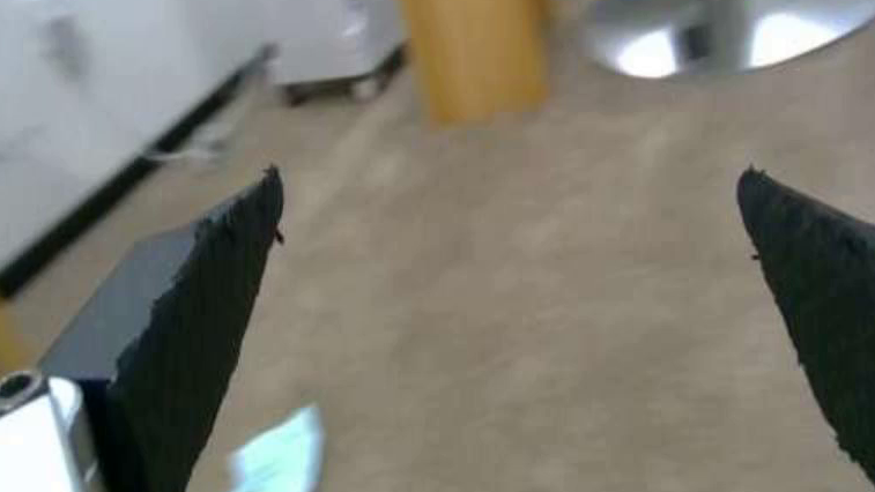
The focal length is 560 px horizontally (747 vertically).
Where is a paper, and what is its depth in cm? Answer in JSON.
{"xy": [269, 479], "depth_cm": 60.2}
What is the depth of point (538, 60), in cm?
100.1
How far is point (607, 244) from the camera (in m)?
0.720
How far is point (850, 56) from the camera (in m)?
0.834
